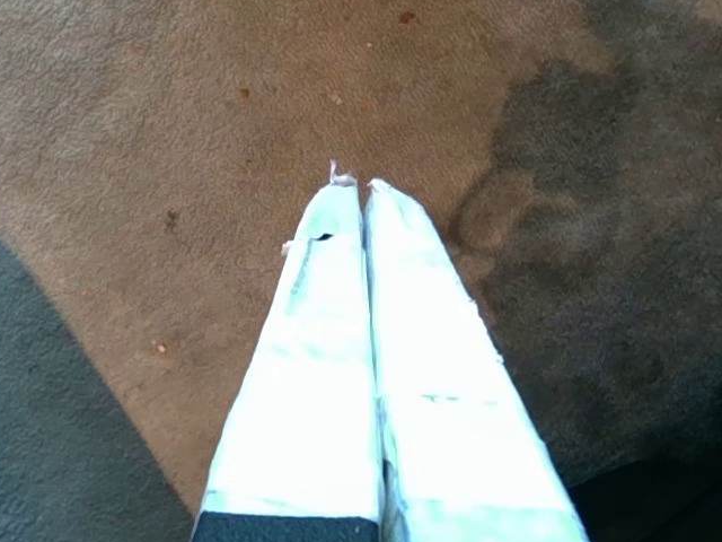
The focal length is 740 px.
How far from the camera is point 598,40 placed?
51.3 cm

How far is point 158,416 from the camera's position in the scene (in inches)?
21.70

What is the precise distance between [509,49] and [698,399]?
11.63 inches

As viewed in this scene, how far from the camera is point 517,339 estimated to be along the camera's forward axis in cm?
55.4

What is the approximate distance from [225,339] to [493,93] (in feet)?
0.861

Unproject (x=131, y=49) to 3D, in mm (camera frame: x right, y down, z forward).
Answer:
(-162, -155, 493)

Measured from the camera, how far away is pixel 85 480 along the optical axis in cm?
55.9

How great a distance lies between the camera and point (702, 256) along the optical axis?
54.9 cm

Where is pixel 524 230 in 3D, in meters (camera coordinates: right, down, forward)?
(0.115, -0.029, 0.538)

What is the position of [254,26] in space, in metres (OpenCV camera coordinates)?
(-0.075, -0.169, 0.496)

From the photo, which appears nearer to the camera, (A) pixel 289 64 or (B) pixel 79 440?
(A) pixel 289 64

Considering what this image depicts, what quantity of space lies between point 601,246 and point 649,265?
0.124 feet

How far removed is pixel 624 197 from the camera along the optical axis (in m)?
0.537

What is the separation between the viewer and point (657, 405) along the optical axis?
571mm

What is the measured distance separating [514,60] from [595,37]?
0.185ft

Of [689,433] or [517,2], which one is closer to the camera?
[517,2]

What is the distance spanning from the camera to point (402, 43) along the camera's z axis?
0.505 meters

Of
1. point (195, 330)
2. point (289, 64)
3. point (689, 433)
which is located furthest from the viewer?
point (689, 433)

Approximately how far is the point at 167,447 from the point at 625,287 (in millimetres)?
362

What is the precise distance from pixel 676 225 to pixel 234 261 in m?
0.319

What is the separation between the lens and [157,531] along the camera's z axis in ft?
1.874

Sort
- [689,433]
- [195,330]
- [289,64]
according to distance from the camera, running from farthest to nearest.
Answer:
[689,433], [195,330], [289,64]
